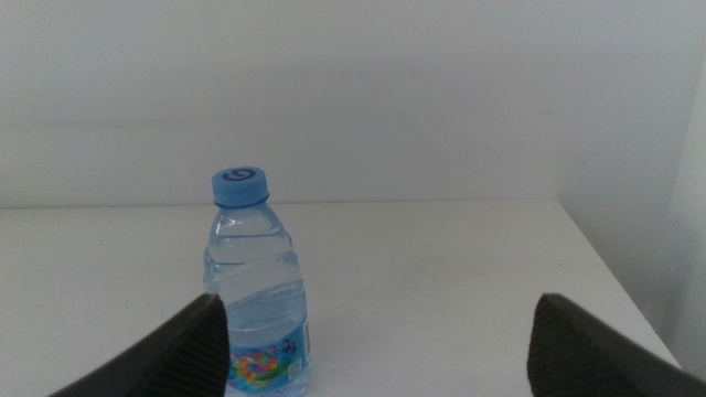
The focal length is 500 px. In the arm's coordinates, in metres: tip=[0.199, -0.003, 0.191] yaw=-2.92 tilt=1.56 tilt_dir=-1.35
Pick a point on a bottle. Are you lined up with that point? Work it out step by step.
Bottle: pixel (250, 265)
Where the gripper would land if lowered vertically: below the image
Error right in the image ~ -0.072 m
Error up in the image ~ 0.173 m
Image right, in the arm's axes = (cos(yaw), sin(yaw)) = (cos(-2.92), sin(-2.92)) = (-0.976, -0.220)
Image up, in the arm's axes = (-sin(yaw), cos(yaw)) = (0.220, -0.976)
Move = error right * image right + error up * image up = -0.072 * (-0.976, -0.220) + 0.173 * (0.220, -0.976) = (0.108, -0.153) m
Target = tip + move = (0.199, -0.003) + (0.108, -0.153) = (0.307, -0.156) m
Length of the move = sqrt(0.108**2 + (-0.153)**2) = 0.187 m
Lined up (within 0.02 m)? 0.187 >= 0.02, so no
